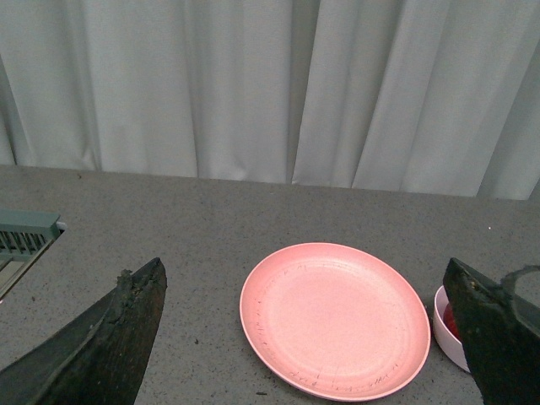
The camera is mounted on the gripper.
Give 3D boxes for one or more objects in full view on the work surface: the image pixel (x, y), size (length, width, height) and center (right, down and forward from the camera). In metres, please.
pink plate: [332, 321], [0.220, 0.209, 0.028], [0.075, 0.136, 0.420] m

